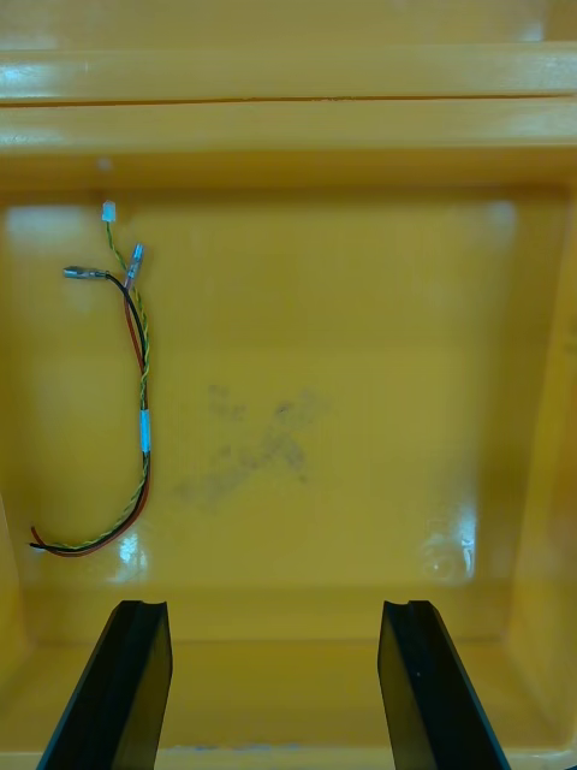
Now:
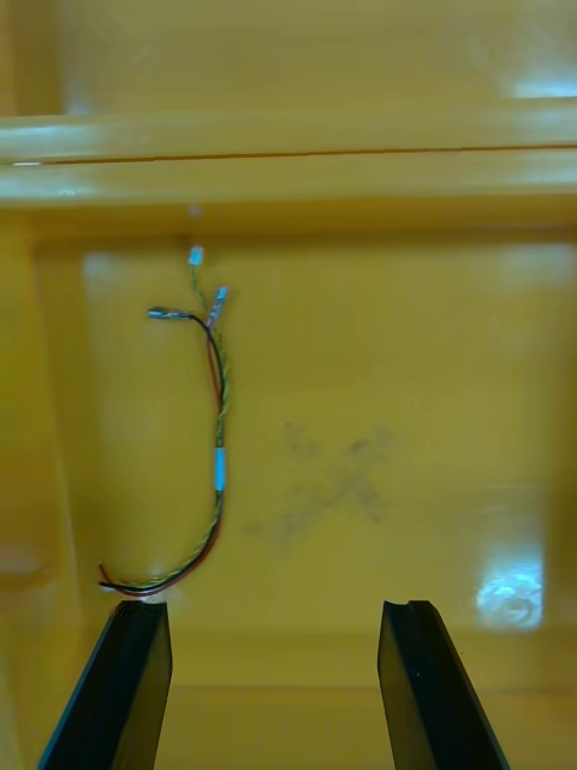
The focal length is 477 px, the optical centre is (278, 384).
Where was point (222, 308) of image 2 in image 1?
[140, 268]
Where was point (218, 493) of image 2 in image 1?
[144, 455]
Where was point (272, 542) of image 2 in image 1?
[201, 503]
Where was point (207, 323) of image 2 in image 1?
[124, 283]
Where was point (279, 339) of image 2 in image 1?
[200, 299]
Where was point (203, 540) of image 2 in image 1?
[133, 501]
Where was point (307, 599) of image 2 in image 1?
[238, 559]
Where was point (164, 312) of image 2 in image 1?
[79, 271]
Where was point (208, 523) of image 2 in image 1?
[136, 485]
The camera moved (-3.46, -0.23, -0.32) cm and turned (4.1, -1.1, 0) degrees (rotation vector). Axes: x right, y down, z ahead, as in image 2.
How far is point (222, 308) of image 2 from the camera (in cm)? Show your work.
Match in image 1: (140, 268)
Lens distortion: small
Without the rotation = (140, 268) rotated by (-4.1, 1.1, 0) degrees = (152, 304)
Parallax in x = 152 - 222 = -70 px
Pixels from centre = 152 - 278 = -126 px
Depth = (focal length × move right - pixels from centre × move ahead) / parallax = (477 × (-3.46) - (-126) × (-0.32)) / (-70) = (-1650.42 - 40.32) / (-70) = -1690.74 / (-70) = 24.2 cm
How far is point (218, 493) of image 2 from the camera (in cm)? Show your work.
Match in image 1: (144, 455)
Lens distortion: small
Without the rotation = (144, 455) rotated by (-4.1, 1.1, 0) degrees = (152, 490)
Parallax in x = 152 - 218 = -66 px
Pixels from centre = 152 - 278 = -126 px
Depth = (focal length × move right - pixels from centre × move ahead) / parallax = (477 × (-3.46) - (-126) × (-0.32)) / (-66) = (-1650.42 - 40.32) / (-66) = -1690.74 / (-66) = 25.6 cm
